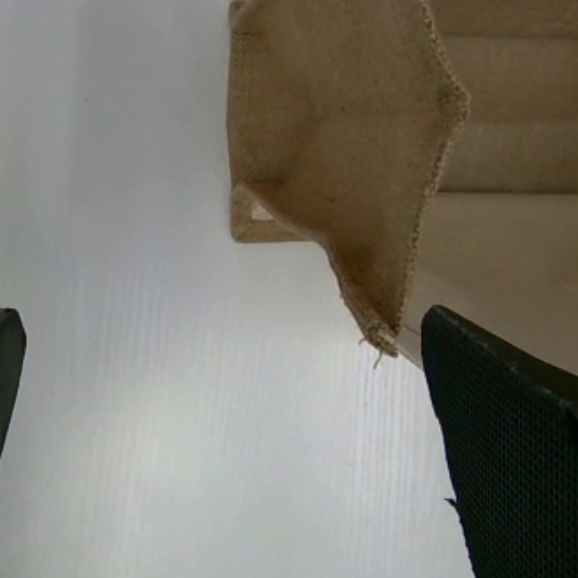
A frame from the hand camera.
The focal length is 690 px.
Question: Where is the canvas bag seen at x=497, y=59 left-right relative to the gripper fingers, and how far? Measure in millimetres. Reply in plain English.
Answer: Looks like 178 mm right.

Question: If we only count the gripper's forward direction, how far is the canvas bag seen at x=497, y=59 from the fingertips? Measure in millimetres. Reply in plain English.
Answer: About 287 mm.

